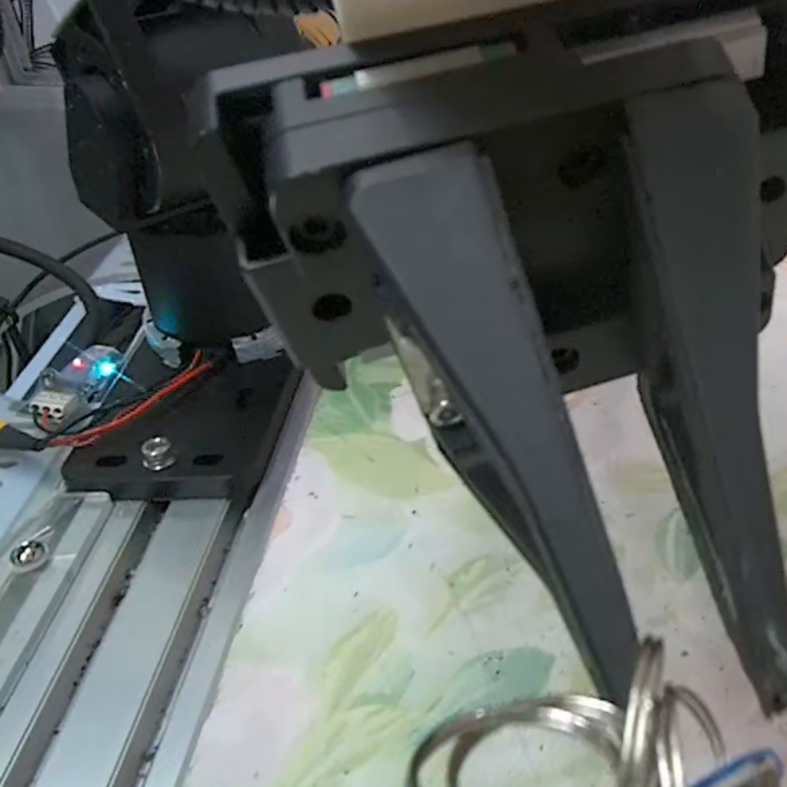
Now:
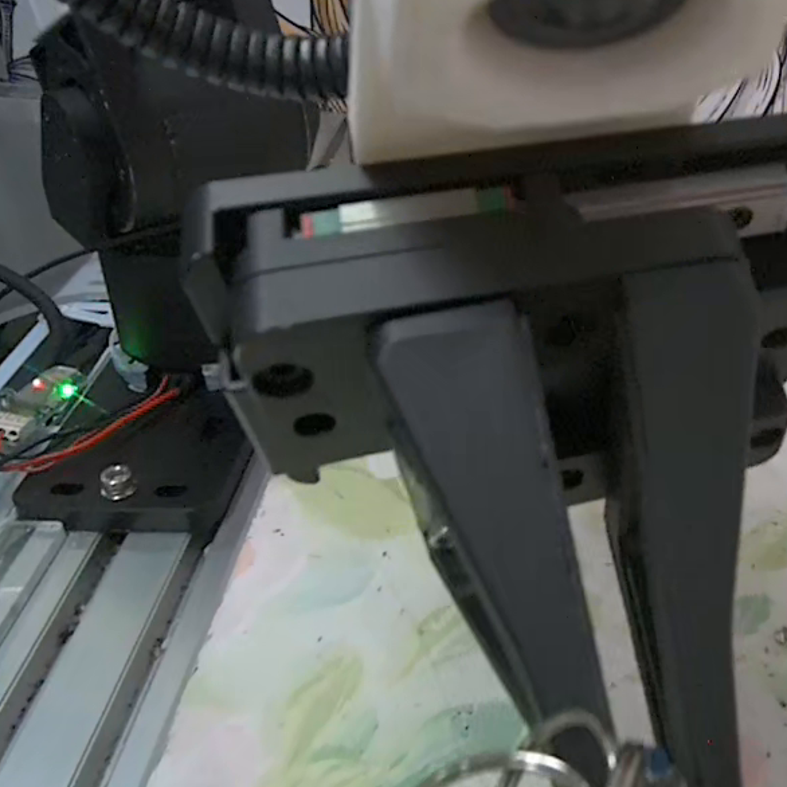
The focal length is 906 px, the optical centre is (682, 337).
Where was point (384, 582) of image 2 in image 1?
[415, 538]
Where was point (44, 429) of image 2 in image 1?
[87, 405]
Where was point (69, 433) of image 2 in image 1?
[110, 408]
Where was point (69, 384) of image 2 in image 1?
[107, 362]
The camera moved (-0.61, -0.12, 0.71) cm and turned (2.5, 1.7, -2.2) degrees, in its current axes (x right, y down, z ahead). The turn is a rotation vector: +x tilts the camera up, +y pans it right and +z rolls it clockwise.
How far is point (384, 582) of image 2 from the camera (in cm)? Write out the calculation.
Same point in image 1: (415, 538)
Lens distortion: small, but non-square pixels can throw off triangulation
Depth ≈ 32.1 cm
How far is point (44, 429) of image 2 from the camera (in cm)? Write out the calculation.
Same point in image 1: (87, 405)
Lens distortion: small, but non-square pixels can throw off triangulation
Depth ≈ 35.3 cm
